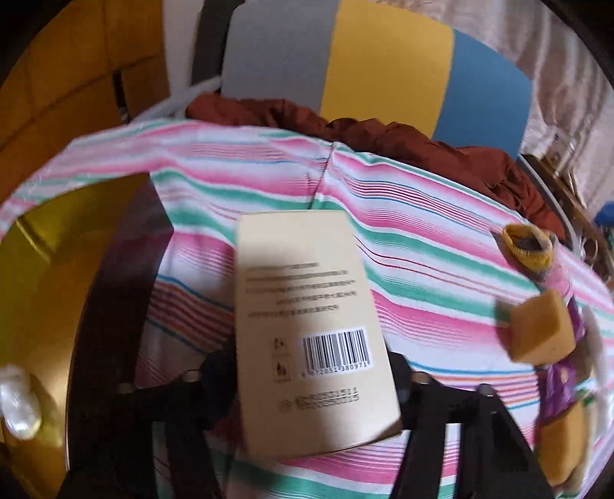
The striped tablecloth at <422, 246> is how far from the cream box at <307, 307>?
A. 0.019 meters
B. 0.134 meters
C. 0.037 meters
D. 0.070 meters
B.
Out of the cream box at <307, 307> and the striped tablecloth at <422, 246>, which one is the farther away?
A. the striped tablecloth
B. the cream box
A.
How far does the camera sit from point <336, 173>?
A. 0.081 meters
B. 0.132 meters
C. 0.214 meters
C.
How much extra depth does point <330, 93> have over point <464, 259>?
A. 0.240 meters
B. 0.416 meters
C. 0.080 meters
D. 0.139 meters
B.
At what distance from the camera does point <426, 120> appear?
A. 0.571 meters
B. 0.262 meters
A.
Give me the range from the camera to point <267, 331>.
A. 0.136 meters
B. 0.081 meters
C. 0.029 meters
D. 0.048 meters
B.
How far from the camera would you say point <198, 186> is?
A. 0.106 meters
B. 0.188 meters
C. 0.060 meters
B.
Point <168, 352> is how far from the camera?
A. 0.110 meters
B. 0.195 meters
A.
